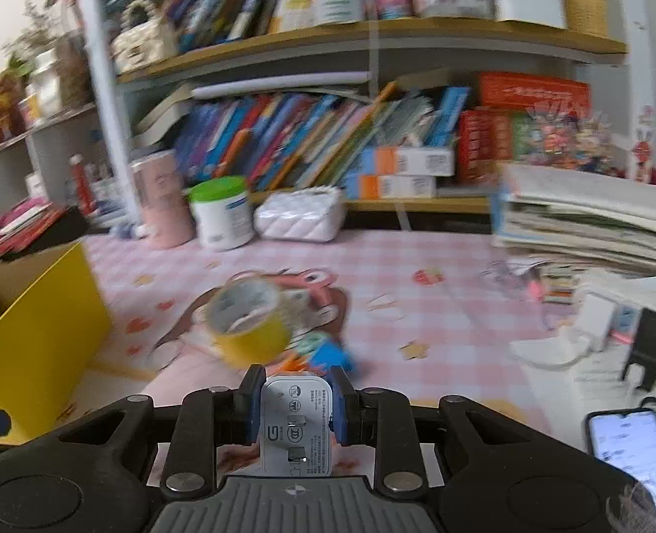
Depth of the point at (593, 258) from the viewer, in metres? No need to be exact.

It's about 0.36 metres away.

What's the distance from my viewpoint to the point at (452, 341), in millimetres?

Roughly 355 millimetres from the viewpoint.

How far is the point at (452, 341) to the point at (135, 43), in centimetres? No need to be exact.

Close to 71 centimetres.

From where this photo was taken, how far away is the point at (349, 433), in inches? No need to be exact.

The depth is 4 inches.

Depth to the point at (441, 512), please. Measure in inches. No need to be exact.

About 2 inches from the camera.

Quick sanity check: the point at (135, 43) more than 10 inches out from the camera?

Yes.

